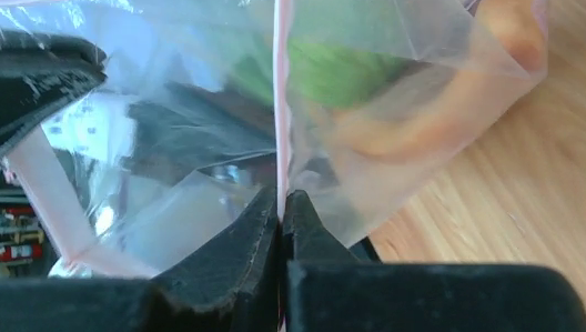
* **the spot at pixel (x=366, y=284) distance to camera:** 3.5 cm
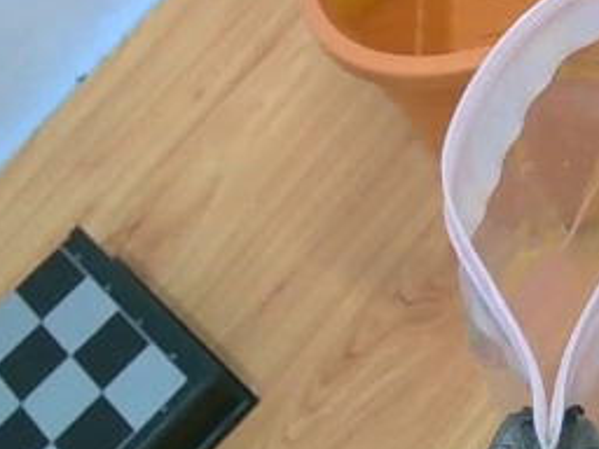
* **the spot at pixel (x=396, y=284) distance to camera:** 55.8 cm
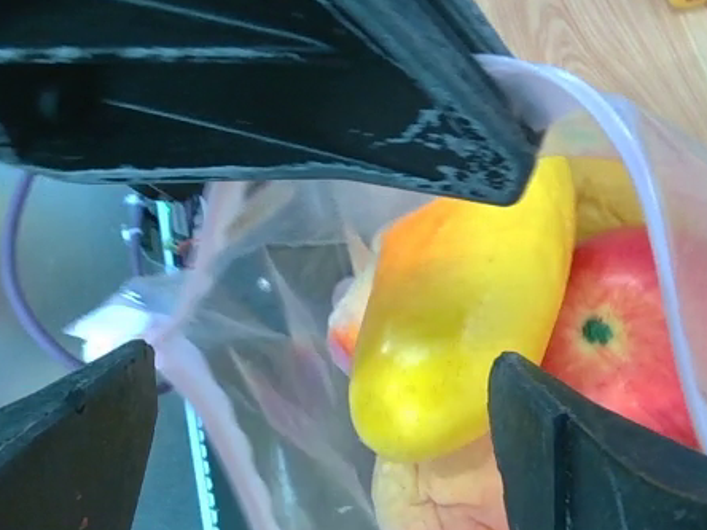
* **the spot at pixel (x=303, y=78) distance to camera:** 9.6 cm
